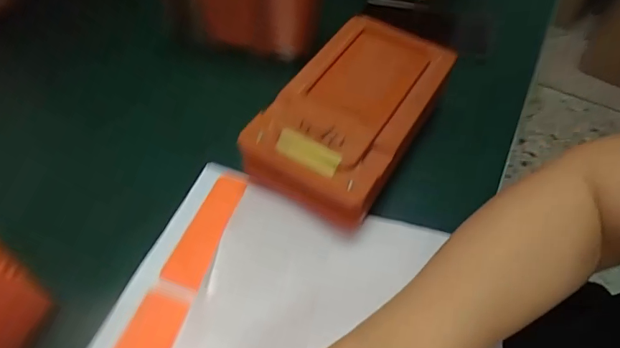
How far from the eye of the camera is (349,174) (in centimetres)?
33.6

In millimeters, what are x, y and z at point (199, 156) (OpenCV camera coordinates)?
(-148, -23, 595)

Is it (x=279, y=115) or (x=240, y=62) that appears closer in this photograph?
(x=279, y=115)

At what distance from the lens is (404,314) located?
228 millimetres

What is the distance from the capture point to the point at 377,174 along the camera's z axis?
344 mm

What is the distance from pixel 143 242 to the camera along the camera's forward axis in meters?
0.660

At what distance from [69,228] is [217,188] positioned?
0.382 metres

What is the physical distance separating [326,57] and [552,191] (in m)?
0.220

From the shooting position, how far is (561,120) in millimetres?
1446

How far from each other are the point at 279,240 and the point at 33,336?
189mm

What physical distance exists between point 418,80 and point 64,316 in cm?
34.7

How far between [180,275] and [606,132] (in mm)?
1619

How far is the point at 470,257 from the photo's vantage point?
25.2 cm

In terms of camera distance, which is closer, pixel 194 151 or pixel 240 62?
pixel 240 62

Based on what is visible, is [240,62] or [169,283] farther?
[240,62]

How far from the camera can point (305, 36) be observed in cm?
53.6

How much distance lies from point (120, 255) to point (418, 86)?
50.8 cm

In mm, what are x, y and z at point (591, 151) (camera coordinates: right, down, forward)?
(182, -14, 272)

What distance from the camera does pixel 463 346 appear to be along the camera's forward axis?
0.218 m

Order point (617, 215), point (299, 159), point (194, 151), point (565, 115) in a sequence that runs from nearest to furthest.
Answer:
1. point (617, 215)
2. point (299, 159)
3. point (194, 151)
4. point (565, 115)

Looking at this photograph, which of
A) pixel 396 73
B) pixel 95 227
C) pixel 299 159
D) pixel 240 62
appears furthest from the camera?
pixel 95 227

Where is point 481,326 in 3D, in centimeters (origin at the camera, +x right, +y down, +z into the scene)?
(9.2, 8.1, 22.8)

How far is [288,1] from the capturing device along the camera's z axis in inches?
18.95
